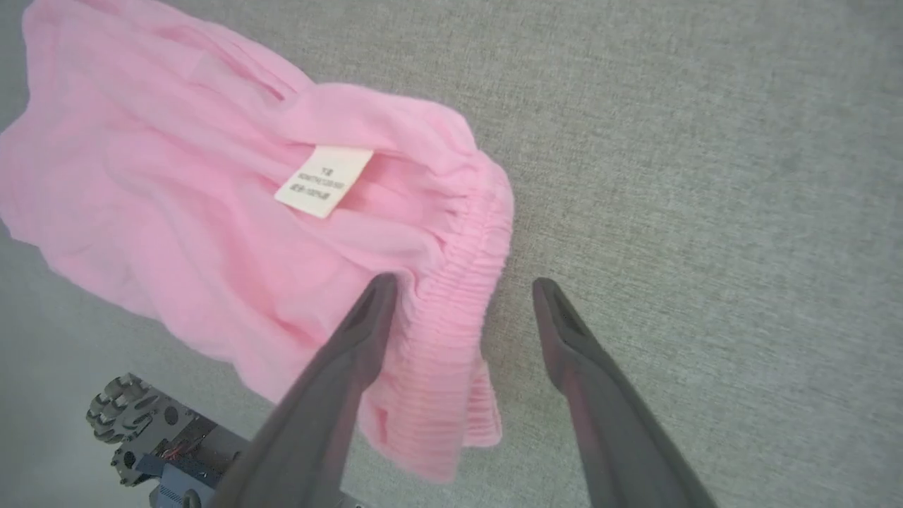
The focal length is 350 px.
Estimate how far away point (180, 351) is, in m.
0.207
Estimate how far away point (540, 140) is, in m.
0.134
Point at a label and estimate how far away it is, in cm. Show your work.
Pixel: (323, 180)
Endpoints: (297, 209), (349, 147)
Span in pixels = √((349 − 297)² + (209 − 147)²) = 81 px
Real span ≈ 3.1 cm
Depth = focal length × real span / span in pixels = 350 × 3.1 / 81 = 13.4 cm
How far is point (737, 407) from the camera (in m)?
0.121
